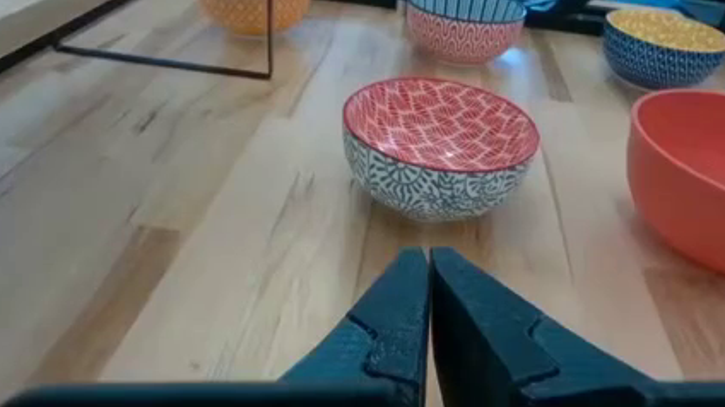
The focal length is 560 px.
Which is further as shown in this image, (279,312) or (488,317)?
(279,312)

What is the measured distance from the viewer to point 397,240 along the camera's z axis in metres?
0.337

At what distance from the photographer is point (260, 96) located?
0.480 meters

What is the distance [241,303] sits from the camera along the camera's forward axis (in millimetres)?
287

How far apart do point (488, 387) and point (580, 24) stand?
71.9cm

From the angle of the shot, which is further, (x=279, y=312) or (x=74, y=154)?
(x=74, y=154)

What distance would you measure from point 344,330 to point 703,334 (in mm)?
294

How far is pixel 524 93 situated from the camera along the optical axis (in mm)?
535

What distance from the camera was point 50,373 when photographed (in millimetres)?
245

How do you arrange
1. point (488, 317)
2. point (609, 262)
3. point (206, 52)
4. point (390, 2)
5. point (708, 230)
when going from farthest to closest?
point (390, 2) > point (206, 52) > point (609, 262) > point (708, 230) > point (488, 317)

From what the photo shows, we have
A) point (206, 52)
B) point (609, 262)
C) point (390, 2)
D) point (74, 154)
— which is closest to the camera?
point (609, 262)

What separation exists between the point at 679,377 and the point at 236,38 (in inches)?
19.80

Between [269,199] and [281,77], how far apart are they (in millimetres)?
193

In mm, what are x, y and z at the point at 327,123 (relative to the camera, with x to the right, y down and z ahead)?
(-28, -65, 449)

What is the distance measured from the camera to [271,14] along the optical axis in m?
0.540

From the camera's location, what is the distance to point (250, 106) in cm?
46.4

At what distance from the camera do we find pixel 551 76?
57.5 centimetres

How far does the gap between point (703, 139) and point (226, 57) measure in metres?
0.422

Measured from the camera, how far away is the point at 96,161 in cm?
37.9

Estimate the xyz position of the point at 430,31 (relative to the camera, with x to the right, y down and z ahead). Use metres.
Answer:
(0.069, -0.176, 0.557)

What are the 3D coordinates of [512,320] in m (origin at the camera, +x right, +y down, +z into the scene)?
(0.020, 0.015, 0.074)

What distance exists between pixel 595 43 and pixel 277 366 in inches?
23.92

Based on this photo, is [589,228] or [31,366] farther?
[589,228]
